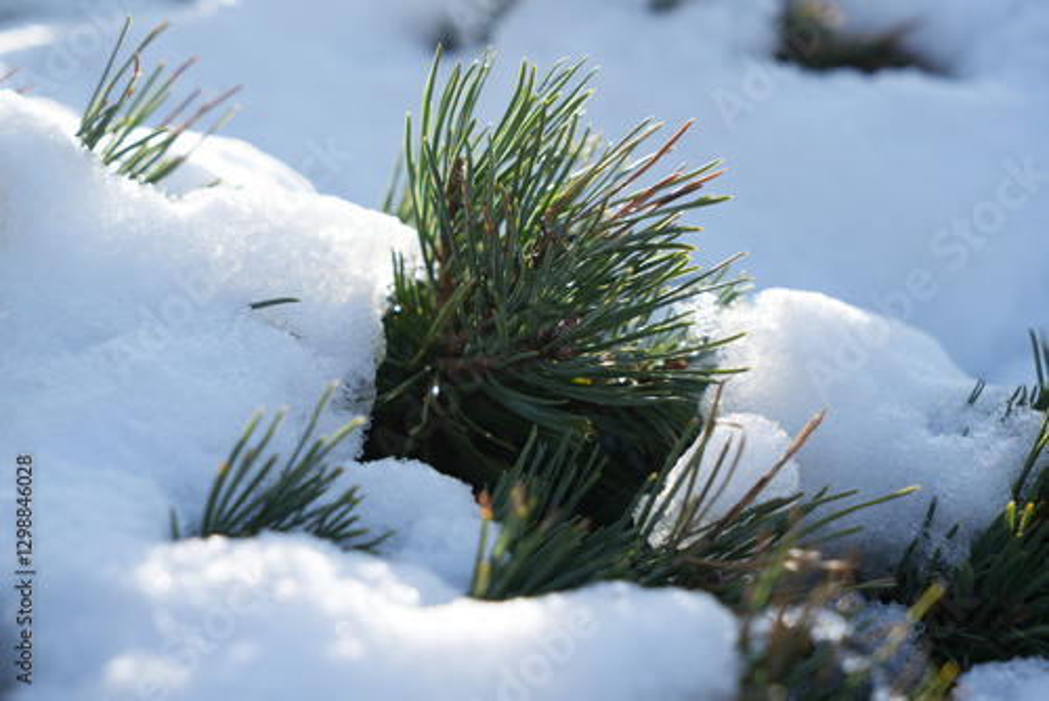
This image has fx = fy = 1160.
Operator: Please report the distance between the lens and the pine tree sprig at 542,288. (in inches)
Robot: 15.0
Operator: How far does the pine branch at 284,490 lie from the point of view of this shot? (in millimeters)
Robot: 305
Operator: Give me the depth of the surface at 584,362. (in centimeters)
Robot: 39.1
